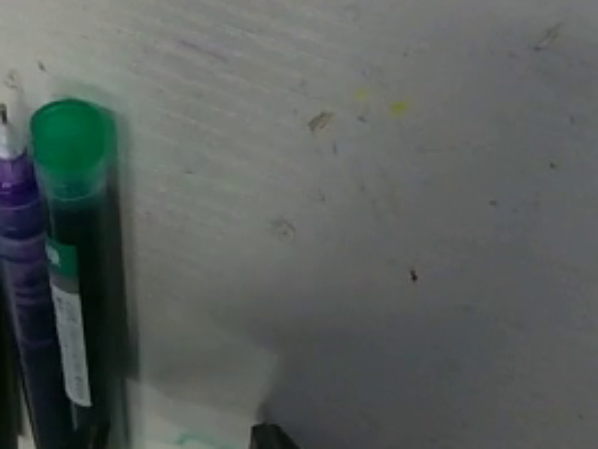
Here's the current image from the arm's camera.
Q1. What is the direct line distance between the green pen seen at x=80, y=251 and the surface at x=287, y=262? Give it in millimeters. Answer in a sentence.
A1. The distance is about 30 mm.

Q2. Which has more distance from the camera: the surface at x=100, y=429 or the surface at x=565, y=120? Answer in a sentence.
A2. It would be the surface at x=100, y=429.

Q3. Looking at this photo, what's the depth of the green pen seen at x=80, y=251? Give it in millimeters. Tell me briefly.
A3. 126 mm, roughly.

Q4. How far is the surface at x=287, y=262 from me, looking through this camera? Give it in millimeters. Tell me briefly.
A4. 123 mm from the camera.

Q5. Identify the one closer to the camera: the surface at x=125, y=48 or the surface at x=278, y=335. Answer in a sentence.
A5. It looks like the surface at x=125, y=48 is nearer.

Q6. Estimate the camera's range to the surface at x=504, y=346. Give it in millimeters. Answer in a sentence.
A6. That's 118 mm.

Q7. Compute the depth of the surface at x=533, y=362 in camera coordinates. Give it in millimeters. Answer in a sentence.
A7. Its depth is about 118 mm.

